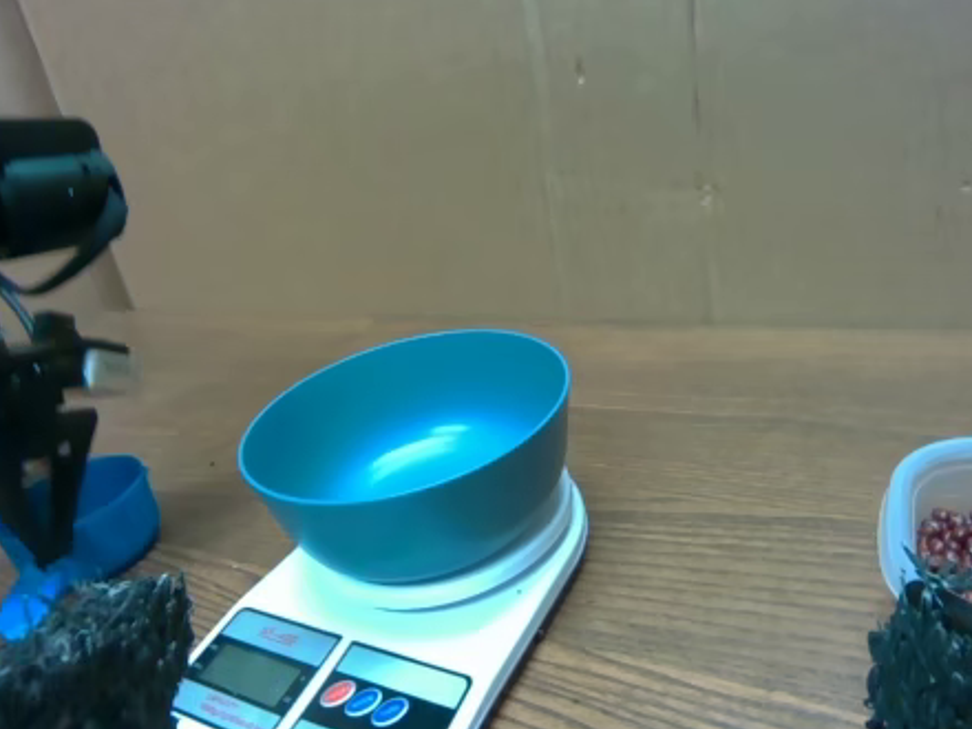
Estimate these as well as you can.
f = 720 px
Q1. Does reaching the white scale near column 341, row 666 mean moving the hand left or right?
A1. Left for the white scale near column 341, row 666.

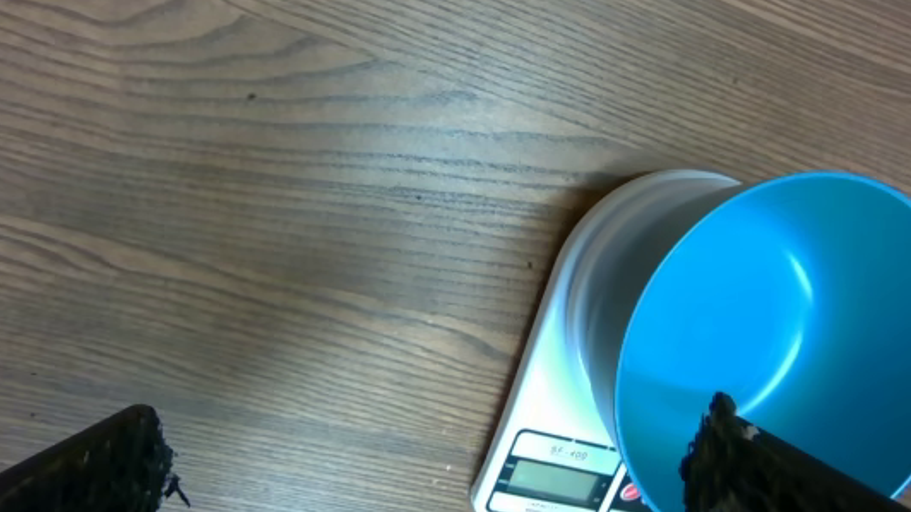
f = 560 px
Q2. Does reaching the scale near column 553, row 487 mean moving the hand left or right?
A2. Right for the scale near column 553, row 487.

